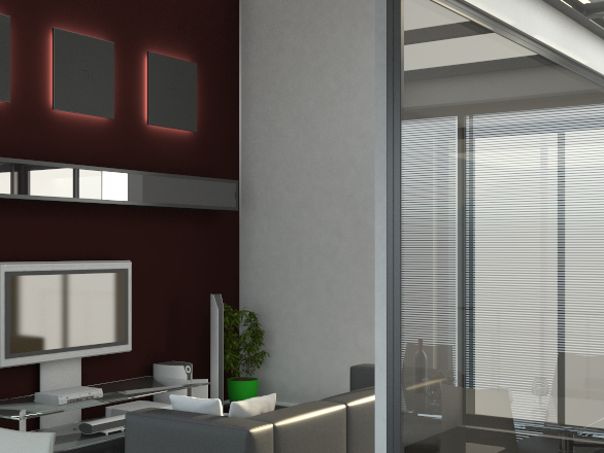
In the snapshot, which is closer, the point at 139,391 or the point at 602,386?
the point at 602,386

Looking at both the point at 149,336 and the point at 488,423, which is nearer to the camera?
the point at 488,423

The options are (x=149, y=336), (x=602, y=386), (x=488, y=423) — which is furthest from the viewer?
(x=149, y=336)

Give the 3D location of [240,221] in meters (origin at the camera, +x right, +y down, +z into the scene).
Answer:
(-0.65, -0.05, 9.63)

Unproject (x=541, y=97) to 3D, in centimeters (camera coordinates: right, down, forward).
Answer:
(82, -44, 313)

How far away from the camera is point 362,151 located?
28.9 feet

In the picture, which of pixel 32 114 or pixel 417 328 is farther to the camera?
pixel 32 114

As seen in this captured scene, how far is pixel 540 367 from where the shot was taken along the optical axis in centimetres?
311

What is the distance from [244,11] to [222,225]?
2.27 metres

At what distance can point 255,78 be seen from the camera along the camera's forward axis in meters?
9.56

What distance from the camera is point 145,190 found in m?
8.07

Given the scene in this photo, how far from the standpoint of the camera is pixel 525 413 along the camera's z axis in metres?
3.13

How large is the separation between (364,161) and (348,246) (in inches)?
33.0

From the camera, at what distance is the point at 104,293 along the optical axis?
7779 millimetres

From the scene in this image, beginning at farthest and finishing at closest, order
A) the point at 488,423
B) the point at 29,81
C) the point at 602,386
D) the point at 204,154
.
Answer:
the point at 204,154
the point at 29,81
the point at 488,423
the point at 602,386

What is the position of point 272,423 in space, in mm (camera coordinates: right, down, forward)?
(-160, 1073, 4941)

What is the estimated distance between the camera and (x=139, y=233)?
27.6 feet

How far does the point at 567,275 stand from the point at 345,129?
5.98 metres

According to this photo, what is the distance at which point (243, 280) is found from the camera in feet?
31.5

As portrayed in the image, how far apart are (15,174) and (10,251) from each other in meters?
0.68

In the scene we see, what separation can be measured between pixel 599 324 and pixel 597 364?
0.44ft

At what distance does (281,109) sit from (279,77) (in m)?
0.33

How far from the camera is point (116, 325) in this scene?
7.90 m
